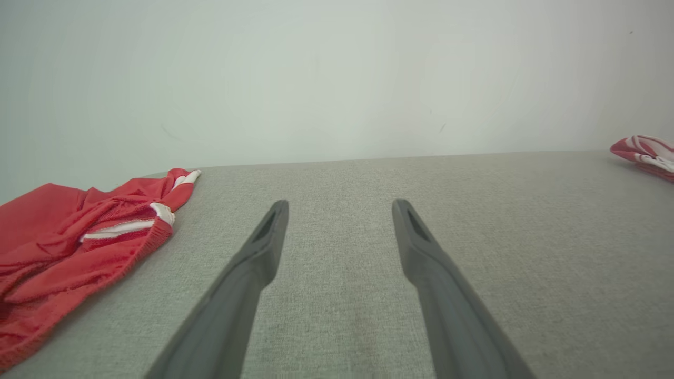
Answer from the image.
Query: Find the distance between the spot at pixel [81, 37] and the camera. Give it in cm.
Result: 42.6
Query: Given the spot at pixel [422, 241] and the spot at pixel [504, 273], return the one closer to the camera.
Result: spot at pixel [422, 241]
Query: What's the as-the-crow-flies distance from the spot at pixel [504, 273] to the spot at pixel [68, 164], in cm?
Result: 80.9
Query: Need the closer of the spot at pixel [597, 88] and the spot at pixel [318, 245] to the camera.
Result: spot at pixel [318, 245]
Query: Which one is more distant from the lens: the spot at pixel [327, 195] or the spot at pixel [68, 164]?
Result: spot at pixel [68, 164]
